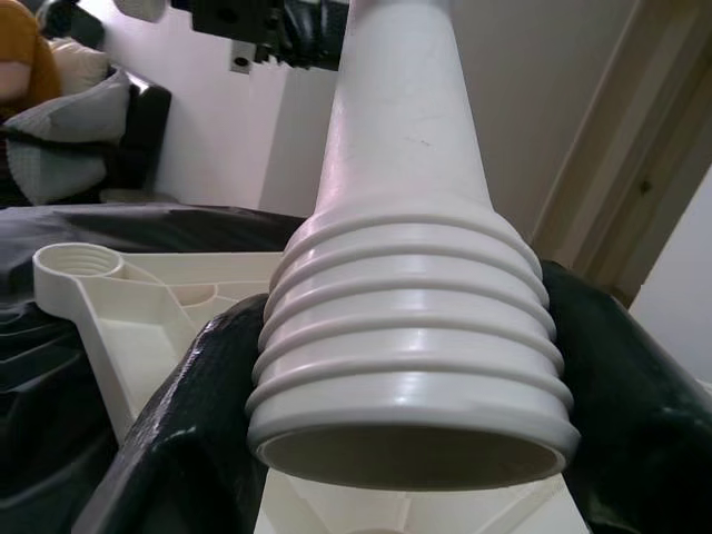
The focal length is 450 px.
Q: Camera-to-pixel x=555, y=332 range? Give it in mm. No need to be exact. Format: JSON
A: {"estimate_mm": 70}
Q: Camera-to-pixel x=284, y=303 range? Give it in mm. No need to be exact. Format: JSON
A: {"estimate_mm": 69}
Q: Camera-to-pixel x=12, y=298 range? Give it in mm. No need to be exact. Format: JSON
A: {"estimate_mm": 282}
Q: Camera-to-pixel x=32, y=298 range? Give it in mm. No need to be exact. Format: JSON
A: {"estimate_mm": 287}
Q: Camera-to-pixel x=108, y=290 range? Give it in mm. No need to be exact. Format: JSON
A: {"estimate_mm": 269}
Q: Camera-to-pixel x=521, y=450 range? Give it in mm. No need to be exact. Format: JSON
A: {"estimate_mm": 68}
